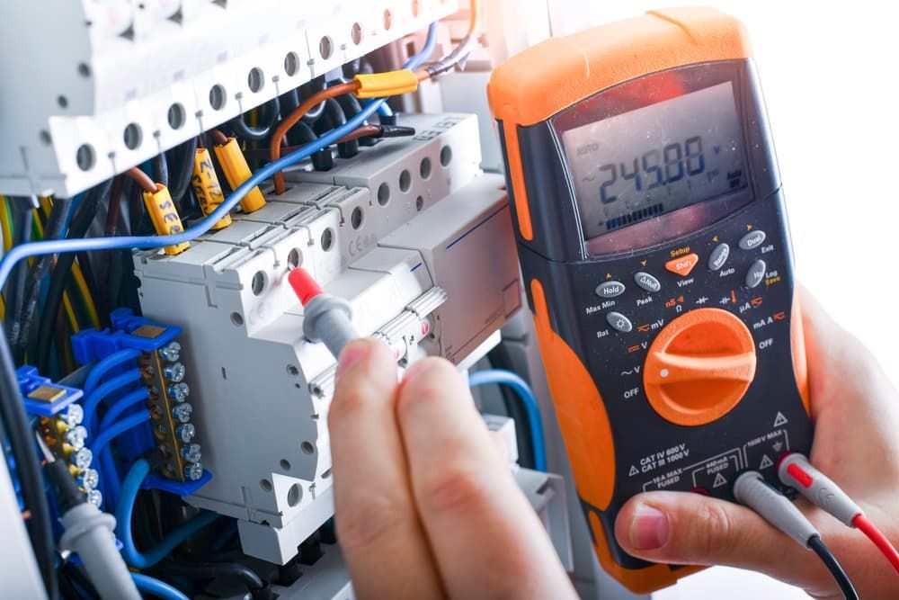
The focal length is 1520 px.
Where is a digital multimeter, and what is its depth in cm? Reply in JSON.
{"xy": [654, 260], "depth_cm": 58.5}
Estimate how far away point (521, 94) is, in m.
0.554
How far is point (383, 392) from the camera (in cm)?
42.8
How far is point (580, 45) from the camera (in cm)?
56.6
